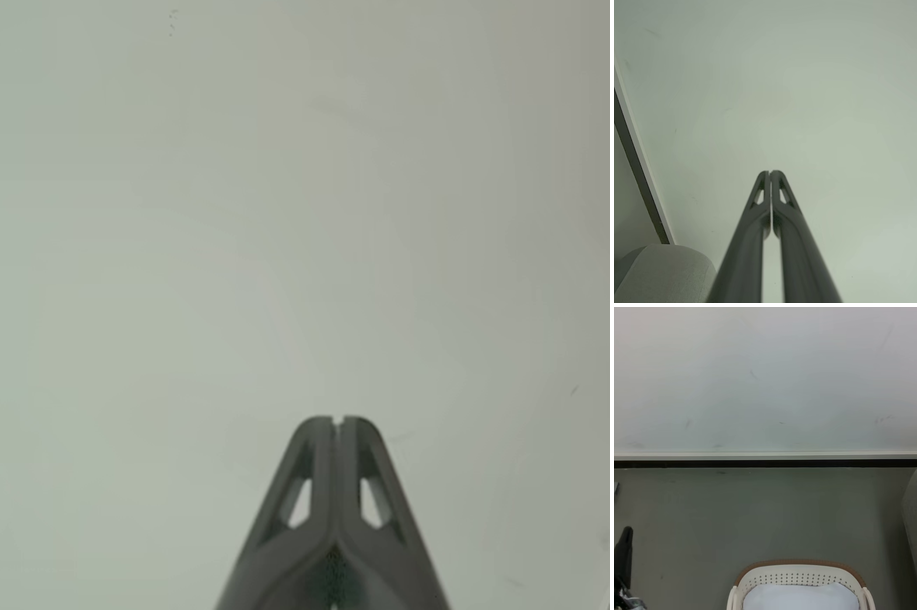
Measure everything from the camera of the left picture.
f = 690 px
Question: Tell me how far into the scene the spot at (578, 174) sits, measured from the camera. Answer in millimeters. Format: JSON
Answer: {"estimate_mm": 609}

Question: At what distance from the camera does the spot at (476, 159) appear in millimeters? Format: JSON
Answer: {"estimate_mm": 605}

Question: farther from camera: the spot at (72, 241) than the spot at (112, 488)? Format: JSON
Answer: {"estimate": false}

